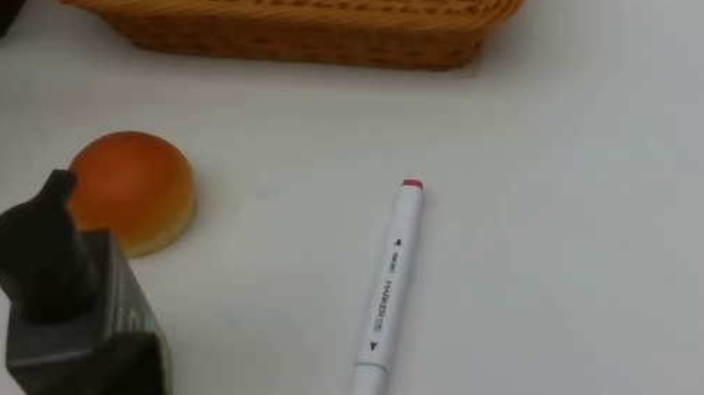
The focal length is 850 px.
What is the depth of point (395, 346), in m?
0.421
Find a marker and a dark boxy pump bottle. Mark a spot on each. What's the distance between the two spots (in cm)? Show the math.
Marker: pixel (377, 350), depth ≈ 40.5 cm
Dark boxy pump bottle: pixel (68, 283), depth ≈ 31.4 cm
Gap in the image plane ≈ 11.7 cm
Depth gap = 40.5 − 31.4 = 9.1 cm
Distance = √(gap in the image plane² + depth gap²) = √(11.7² + 9.1²) = 14.8 cm
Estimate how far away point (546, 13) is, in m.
0.594
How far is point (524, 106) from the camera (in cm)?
53.3
